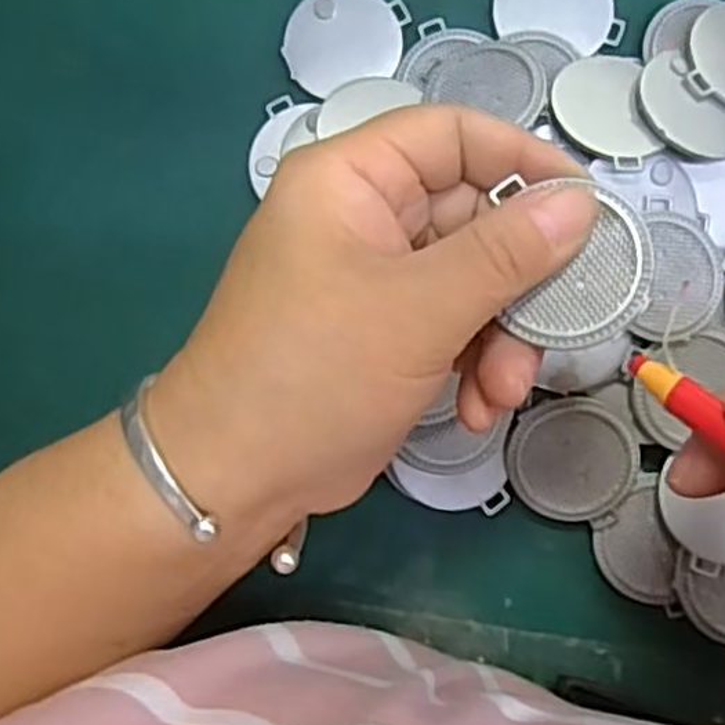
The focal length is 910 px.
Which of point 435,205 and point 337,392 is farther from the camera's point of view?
point 435,205

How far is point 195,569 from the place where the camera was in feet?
0.73

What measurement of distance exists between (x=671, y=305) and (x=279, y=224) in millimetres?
141

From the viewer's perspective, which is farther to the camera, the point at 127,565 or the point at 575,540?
the point at 575,540

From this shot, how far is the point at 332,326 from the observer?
190 millimetres

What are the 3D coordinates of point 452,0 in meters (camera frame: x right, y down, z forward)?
(0.031, -0.125, 0.302)

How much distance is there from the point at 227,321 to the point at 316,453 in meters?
0.04

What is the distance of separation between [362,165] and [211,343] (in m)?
0.05

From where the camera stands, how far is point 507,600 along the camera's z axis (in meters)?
0.31

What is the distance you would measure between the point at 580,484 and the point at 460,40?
0.499 ft

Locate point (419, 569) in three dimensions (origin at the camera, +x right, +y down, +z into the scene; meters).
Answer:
(0.019, 0.067, 0.314)

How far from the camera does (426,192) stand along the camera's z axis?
0.722 ft

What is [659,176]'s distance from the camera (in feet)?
0.93

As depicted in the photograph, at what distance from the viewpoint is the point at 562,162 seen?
8.61 inches

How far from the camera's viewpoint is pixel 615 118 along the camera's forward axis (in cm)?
28.2

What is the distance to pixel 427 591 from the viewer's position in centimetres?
31.4

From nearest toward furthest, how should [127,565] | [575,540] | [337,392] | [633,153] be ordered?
[337,392]
[127,565]
[633,153]
[575,540]

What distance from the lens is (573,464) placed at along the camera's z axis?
0.30 metres

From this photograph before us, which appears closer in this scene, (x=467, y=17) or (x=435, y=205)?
(x=435, y=205)

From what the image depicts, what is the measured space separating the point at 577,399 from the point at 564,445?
0.02 metres

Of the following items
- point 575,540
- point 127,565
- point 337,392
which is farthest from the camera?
point 575,540

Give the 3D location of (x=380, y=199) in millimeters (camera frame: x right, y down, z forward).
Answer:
(4, -38, 207)

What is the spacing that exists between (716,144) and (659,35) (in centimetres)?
4.3
